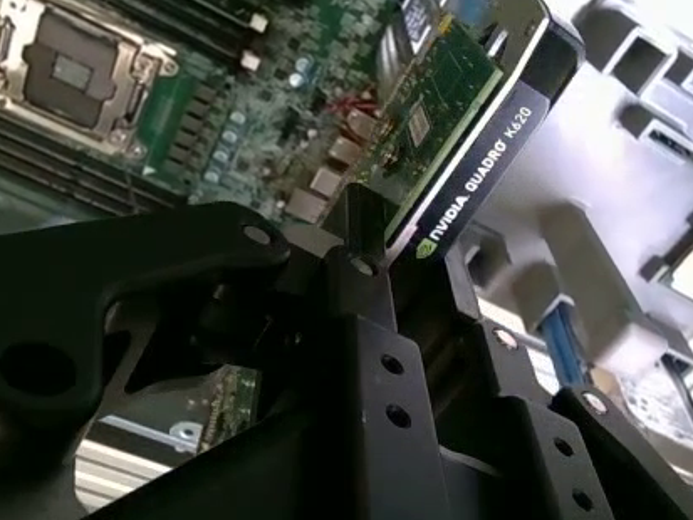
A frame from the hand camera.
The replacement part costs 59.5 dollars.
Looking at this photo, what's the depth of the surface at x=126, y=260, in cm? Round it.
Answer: 9 centimeters
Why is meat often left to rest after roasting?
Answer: Resting helps the meat keep more of its juices when it is cut.
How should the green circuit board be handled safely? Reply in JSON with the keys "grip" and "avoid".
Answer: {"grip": "hold it gently by its edges", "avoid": "touching the components or contacts, bending the board, and static discharge"}
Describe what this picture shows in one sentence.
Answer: A black robotic gripper reaches into an open computer, with its jaws at a graphics card above a green circuit board.
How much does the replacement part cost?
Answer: The replacement part costs 59.5 dollars.
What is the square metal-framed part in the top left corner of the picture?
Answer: It is a CPU socket on the motherboard.
